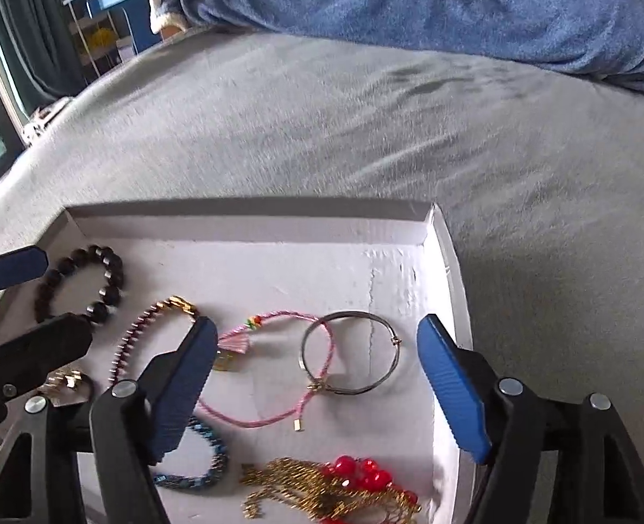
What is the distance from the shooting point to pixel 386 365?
0.524 feet

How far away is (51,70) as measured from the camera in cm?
116.3

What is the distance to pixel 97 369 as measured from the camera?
166mm

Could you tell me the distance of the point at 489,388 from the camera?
0.076m

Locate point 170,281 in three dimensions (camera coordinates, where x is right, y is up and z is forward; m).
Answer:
(-0.101, -0.014, 0.207)

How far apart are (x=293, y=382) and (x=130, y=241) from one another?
0.173 metres

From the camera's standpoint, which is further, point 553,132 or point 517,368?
point 553,132

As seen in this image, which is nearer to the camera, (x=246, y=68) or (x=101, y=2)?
(x=246, y=68)

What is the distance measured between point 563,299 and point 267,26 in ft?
2.671

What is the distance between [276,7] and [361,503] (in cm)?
87.7

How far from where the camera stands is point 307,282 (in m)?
0.196

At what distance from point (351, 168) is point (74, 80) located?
6.822 feet

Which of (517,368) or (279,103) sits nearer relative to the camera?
(517,368)

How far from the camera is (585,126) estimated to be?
1.025 ft

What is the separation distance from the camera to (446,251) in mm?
162

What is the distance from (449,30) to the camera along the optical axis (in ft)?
1.740

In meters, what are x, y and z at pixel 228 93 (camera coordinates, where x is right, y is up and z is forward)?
(-0.130, 0.234, 0.414)
